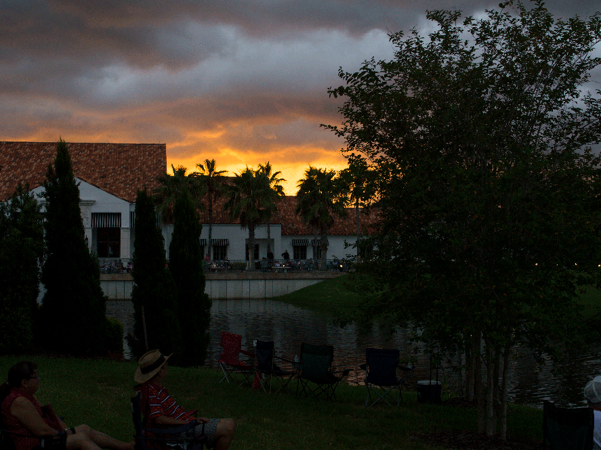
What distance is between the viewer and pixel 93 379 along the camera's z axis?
11116mm

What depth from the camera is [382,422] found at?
28.2 ft

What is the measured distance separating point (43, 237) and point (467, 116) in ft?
36.5

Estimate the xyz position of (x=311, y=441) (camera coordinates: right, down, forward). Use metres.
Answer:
(0.13, 2.62, 7.27)

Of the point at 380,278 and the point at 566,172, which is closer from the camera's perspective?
the point at 566,172

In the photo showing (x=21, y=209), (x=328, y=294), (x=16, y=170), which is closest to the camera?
(x=21, y=209)

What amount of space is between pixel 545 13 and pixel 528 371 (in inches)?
450

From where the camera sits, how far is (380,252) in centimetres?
866

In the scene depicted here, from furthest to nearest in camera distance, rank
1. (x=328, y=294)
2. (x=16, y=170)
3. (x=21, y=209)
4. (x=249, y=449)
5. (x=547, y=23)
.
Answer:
(x=16, y=170), (x=328, y=294), (x=21, y=209), (x=547, y=23), (x=249, y=449)

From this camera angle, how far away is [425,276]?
761 cm

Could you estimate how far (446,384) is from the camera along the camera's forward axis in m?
15.1

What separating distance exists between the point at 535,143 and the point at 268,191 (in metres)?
40.6

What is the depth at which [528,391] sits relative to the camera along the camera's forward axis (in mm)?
14350

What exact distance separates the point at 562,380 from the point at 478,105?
32.9ft

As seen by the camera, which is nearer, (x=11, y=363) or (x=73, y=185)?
(x=11, y=363)

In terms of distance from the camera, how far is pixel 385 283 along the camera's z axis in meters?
8.70

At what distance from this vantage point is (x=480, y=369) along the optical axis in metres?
8.50

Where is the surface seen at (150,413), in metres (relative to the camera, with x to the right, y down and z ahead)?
(-1.30, 1.63, 5.21)

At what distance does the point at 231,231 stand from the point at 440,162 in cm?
4929

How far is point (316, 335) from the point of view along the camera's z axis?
25514mm

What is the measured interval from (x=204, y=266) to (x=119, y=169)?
14.6m

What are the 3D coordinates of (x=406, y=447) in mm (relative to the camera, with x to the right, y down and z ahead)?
(1261, 2660, 7177)

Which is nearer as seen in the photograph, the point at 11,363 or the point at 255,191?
the point at 11,363
